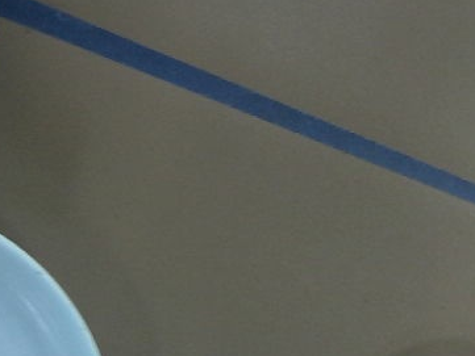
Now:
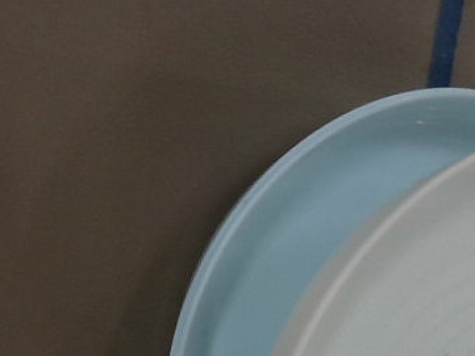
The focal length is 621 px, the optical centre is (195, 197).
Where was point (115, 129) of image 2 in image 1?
out of view
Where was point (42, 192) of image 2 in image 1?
out of view
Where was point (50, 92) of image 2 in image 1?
out of view
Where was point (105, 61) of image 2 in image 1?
out of view
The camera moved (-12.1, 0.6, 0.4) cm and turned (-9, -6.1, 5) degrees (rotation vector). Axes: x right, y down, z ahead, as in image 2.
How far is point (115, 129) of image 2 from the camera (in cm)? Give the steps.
In image 1: out of view, so can't triangulate
Depth by eye: about 19.7 cm
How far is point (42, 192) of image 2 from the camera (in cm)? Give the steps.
In image 1: out of view, so can't triangulate
Depth by eye: about 19.2 cm
